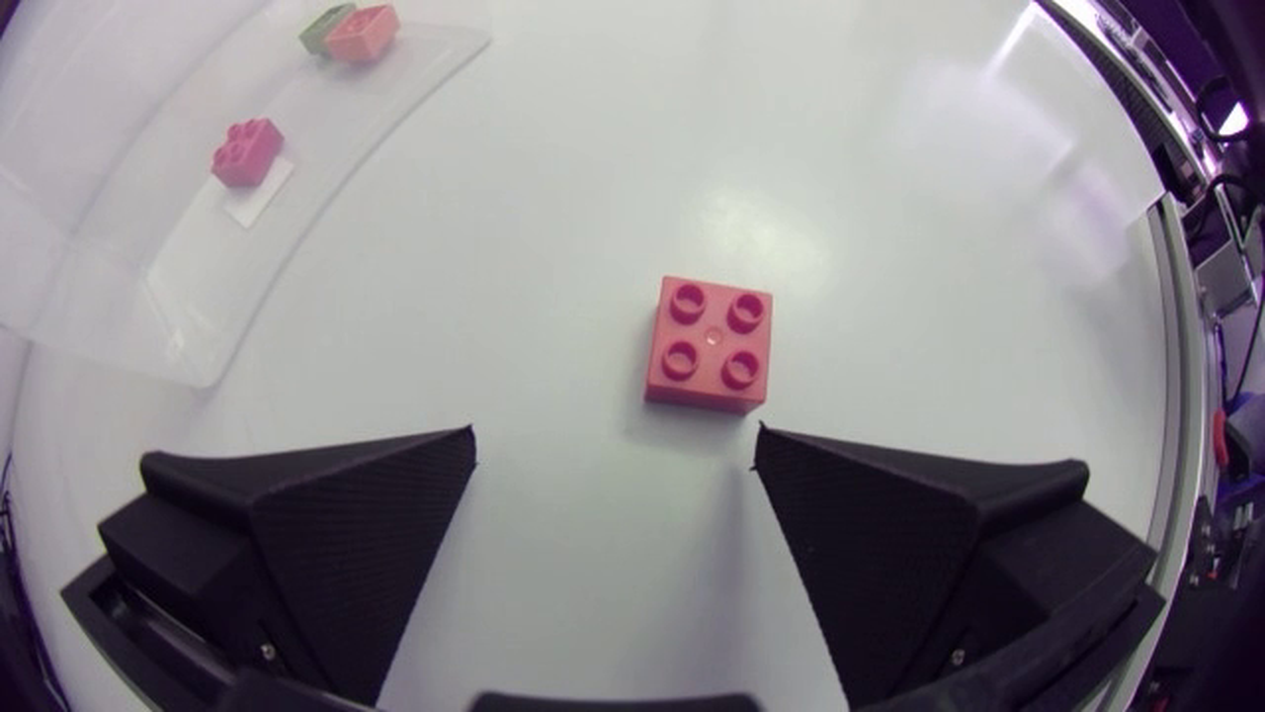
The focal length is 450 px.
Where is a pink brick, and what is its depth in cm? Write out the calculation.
Pixel: (714, 319)
Edges: (653, 337), (767, 353)
Size in pixels = √((767 - 653)² + (353 - 337)²) = 115 px
True size ≈ 3.0 cm
Distance from the camera = focal length · true size / size in pixels = 450 · 3.0 / 115 = 11.7 cm
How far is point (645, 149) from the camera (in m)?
0.162
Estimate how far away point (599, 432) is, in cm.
12.5
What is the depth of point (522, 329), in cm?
13.7
